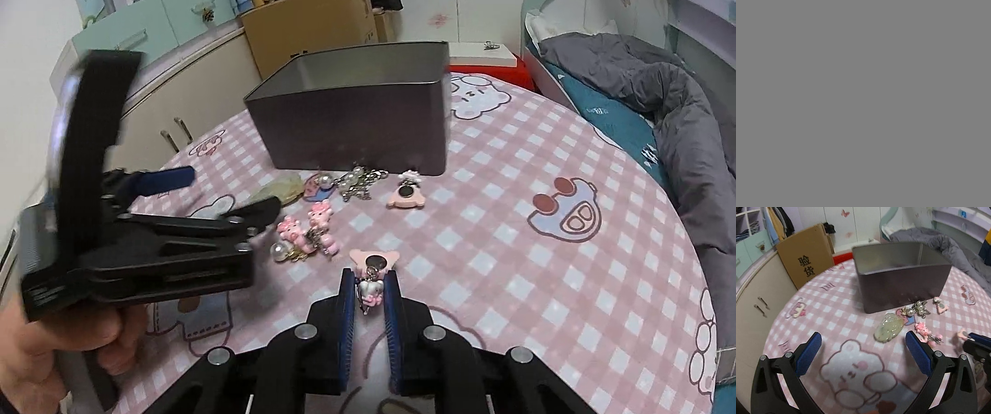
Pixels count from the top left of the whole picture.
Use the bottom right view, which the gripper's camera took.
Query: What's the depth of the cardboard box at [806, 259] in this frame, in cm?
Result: The cardboard box at [806, 259] sits about 74.6 cm away.
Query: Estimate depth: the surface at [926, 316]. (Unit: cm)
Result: 13.6 cm or so.
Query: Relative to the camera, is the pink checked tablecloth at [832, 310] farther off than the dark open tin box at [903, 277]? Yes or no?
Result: Yes.
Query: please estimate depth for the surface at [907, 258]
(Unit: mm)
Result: Close to 186 mm.
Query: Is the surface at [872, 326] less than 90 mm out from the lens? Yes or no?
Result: No.
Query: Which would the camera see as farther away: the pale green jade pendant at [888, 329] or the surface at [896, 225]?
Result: My answer is the surface at [896, 225].
